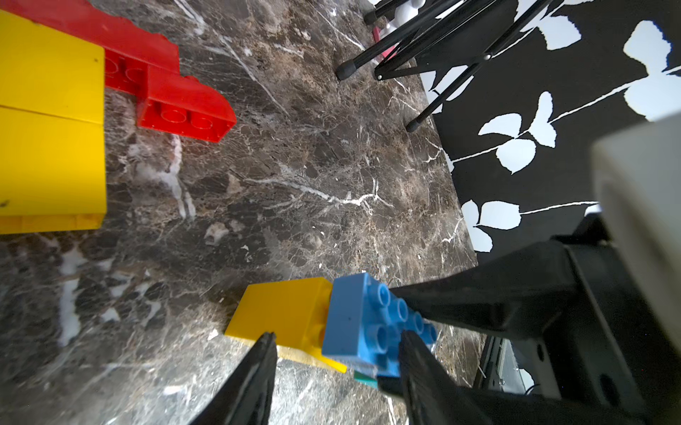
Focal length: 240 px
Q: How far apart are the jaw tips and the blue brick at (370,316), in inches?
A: My estimate: 0.7 inches.
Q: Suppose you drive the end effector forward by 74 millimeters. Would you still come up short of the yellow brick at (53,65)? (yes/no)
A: No.
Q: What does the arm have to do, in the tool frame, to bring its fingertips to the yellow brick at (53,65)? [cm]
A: Move 11.8 centimeters to the left, 9.2 centimeters up and 5.1 centimeters forward.
